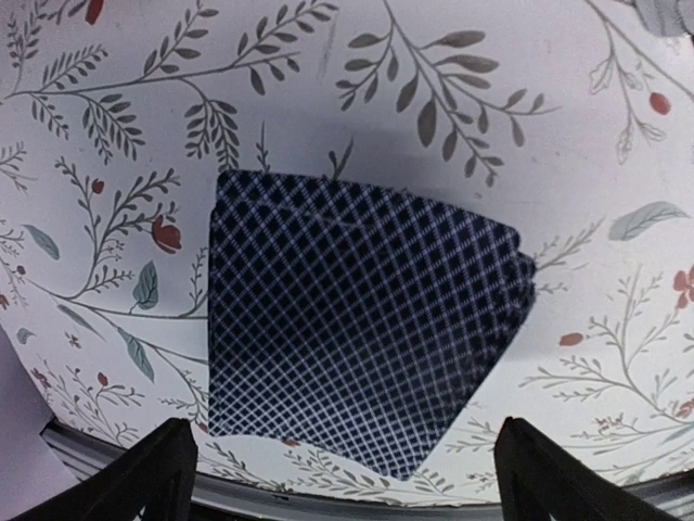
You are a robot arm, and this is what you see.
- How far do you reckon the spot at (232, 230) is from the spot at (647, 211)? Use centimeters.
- 11.1 cm.
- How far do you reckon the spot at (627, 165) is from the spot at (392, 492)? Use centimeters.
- 17.1 cm.
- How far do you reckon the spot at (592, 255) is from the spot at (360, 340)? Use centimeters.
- 7.1 cm.
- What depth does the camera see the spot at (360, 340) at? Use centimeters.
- 8.4 cm.
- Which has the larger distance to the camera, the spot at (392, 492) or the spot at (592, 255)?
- The spot at (392, 492).
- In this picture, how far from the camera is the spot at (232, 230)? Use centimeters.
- 7.3 cm.
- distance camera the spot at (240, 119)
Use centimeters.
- 9.1 cm.
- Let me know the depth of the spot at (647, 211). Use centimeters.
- 8.1 cm.
